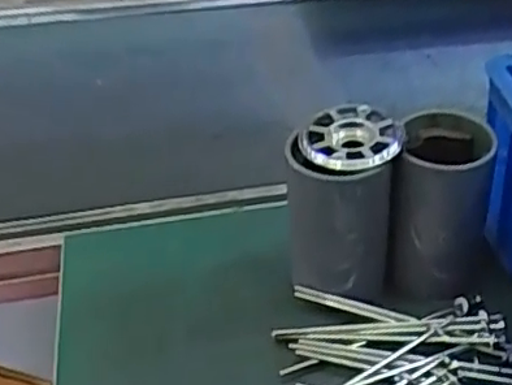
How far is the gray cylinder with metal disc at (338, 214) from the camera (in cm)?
57.2
